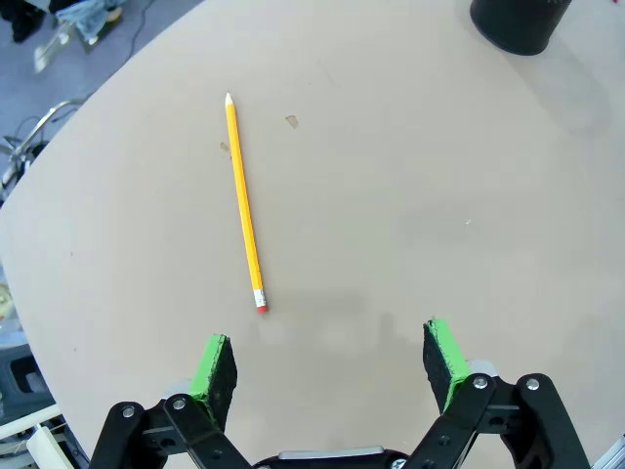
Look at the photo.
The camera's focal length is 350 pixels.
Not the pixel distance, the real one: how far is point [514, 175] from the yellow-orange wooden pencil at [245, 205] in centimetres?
The distance is about 21 cm.

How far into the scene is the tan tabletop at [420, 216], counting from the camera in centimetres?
Depth: 25 cm.

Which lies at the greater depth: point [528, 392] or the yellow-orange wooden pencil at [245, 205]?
The yellow-orange wooden pencil at [245, 205] is more distant.

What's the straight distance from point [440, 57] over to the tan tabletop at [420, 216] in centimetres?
Looks like 14 cm.

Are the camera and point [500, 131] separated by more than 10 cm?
Yes.

